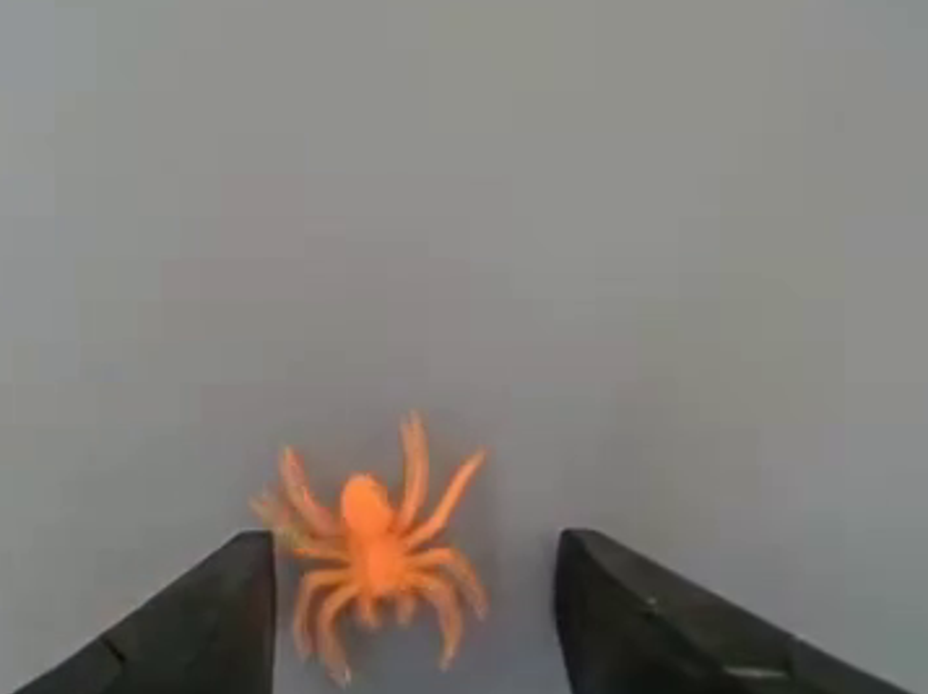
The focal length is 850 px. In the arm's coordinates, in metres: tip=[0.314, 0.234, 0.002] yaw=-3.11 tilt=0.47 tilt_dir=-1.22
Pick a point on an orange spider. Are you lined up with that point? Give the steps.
Orange spider: at (365, 539)
Going straight down, the gripper lands at: (426, 576)
Error right in the picture ≈ -0.008 m
Error up in the picture ≈ 0.004 m
Picture right, in the arm's axes = (cos(yaw), sin(yaw)) = (cos(-3.11), sin(-3.11)) = (-1.000, -0.032)
Picture up, in the arm's axes = (-sin(yaw), cos(yaw)) = (0.032, -1.000)
Move = error right × picture right + error up × picture up = -0.008 × (-1.000, -0.032) + 0.004 × (0.032, -1.000) = (0.008, -0.004) m
Target = tip + move = (0.314, 0.234) + (0.008, -0.004) = (0.322, 0.230) m
Distance to move = √(0.008² + (-0.004)²) = 0.009 m
Lined up (within 0.02 m)? 0.009 < 0.02, so yes
